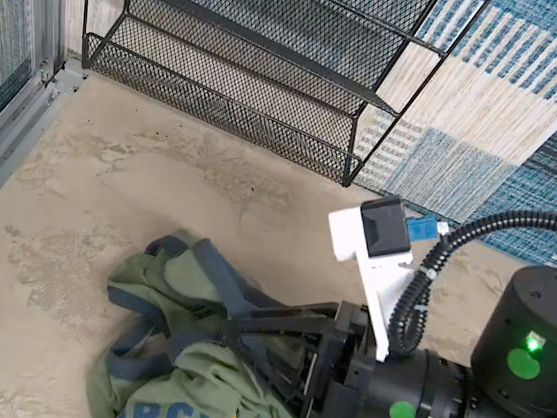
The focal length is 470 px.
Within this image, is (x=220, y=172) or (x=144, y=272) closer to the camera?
(x=144, y=272)

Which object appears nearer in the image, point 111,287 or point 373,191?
point 111,287

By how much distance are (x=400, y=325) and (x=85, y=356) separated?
10.97 inches

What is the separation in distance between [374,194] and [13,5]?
534 millimetres

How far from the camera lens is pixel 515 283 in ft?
0.873

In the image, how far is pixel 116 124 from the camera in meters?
0.584

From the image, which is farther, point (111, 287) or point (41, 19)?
point (41, 19)

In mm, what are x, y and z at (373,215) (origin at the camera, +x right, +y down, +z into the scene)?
(54, 5, 294)

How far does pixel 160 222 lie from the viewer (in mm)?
520

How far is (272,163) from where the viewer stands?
652 mm

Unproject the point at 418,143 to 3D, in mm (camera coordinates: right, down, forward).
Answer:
(181, -80, 669)

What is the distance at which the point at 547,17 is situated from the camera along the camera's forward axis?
1.800 ft

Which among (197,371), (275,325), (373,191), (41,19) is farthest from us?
(373,191)

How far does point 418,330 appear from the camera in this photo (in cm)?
29.5

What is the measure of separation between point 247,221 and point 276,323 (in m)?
0.263

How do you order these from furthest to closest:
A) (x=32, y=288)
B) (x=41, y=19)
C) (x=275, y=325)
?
(x=41, y=19) → (x=32, y=288) → (x=275, y=325)

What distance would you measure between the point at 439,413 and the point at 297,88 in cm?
42.6

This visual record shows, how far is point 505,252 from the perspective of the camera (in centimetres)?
76.0

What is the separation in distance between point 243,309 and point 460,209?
467mm

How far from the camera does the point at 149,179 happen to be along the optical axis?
55.1 cm

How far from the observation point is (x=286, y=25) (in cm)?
56.8

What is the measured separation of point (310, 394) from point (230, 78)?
0.423 metres

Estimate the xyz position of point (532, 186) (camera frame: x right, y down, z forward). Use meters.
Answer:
(0.333, -0.026, 0.687)
